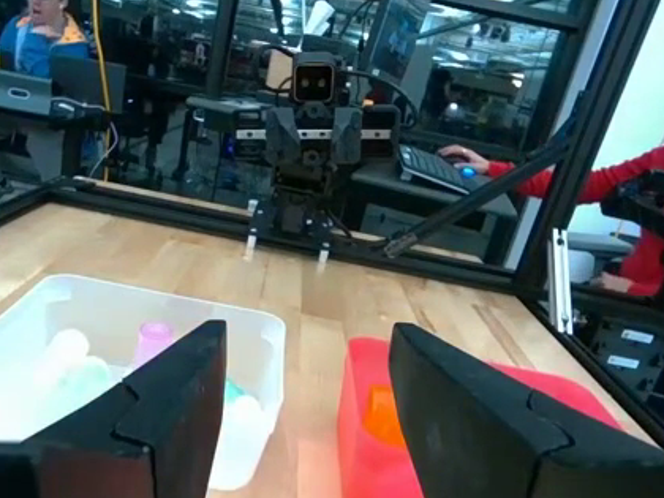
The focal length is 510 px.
What is the forward (approach-axis) distance from the jaw tips to the pink vial at 154,332?
0.258 m more.
In this wrist-cam shot, is the pink vial at 154,332 on the left or the right side of the fingers?
Left!
